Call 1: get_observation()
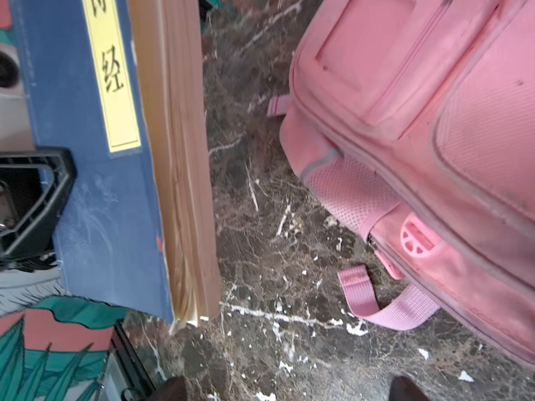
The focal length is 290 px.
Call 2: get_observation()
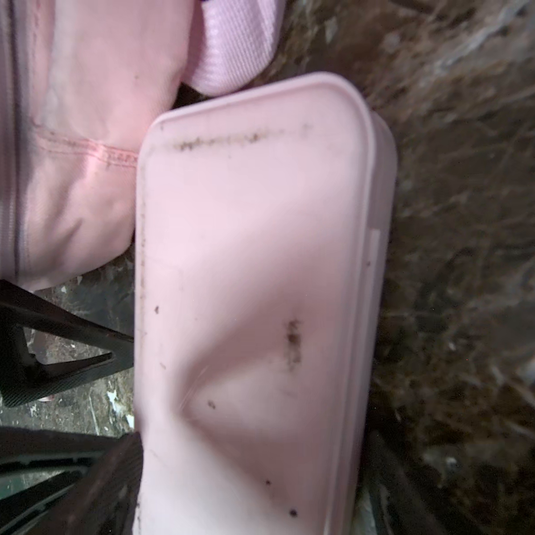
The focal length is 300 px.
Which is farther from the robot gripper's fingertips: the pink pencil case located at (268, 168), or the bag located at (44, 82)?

bag

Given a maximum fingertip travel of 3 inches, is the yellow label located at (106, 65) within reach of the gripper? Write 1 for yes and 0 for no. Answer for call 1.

0

